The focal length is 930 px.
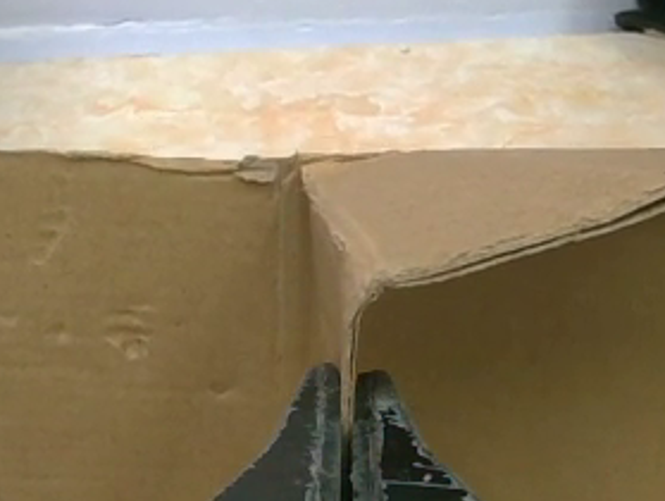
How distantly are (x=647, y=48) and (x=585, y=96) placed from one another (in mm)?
94

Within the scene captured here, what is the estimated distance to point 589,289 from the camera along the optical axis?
0.634 feet

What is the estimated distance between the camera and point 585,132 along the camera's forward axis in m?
0.534

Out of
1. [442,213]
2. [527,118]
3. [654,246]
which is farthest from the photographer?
[527,118]

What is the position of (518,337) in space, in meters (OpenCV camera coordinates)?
(0.039, 0.018, 0.194)

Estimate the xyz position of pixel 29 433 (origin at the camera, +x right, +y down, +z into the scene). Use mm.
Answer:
(-59, 36, 183)

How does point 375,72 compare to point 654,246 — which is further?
point 375,72

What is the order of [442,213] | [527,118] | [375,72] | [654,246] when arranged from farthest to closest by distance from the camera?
[375,72] > [527,118] > [654,246] > [442,213]

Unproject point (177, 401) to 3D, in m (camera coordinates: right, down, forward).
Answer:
(-0.030, 0.030, 0.184)

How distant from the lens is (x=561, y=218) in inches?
5.20

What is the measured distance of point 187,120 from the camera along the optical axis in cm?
52.4

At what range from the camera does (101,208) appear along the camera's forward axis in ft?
0.552

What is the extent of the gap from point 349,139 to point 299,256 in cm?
34.9

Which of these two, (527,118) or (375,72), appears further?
(375,72)

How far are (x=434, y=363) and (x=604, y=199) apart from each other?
2.55 inches

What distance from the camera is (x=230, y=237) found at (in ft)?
0.565

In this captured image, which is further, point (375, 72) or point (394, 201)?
point (375, 72)

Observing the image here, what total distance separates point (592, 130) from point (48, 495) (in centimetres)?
42.3

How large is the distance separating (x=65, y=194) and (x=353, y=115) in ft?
1.252

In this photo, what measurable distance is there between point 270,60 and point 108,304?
432mm

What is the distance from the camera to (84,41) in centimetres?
59.3

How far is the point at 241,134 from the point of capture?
0.515 metres

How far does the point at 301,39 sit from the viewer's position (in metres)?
0.614
